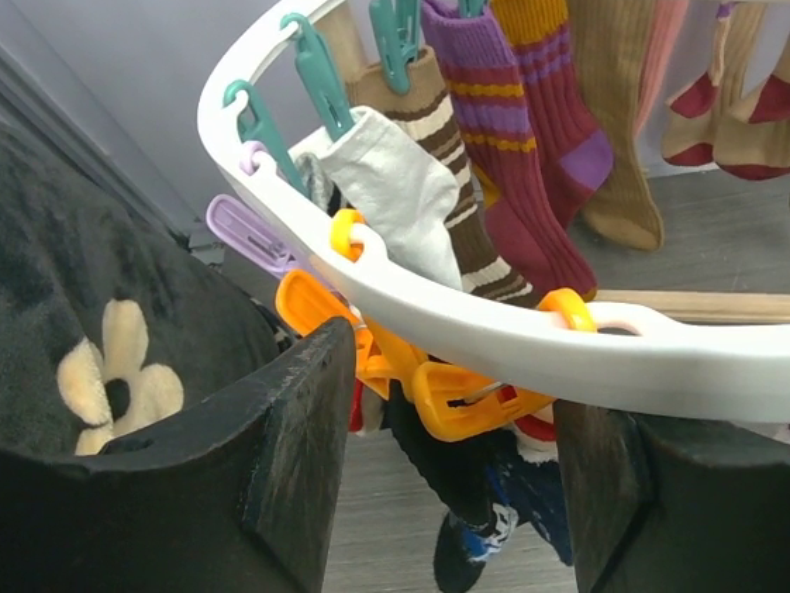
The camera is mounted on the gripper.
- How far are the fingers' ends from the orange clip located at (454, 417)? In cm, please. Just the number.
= 2.2
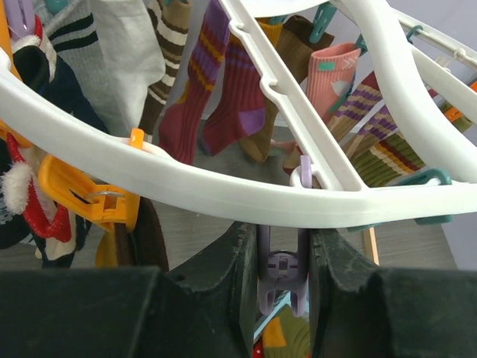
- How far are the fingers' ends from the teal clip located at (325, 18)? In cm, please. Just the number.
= 33.6
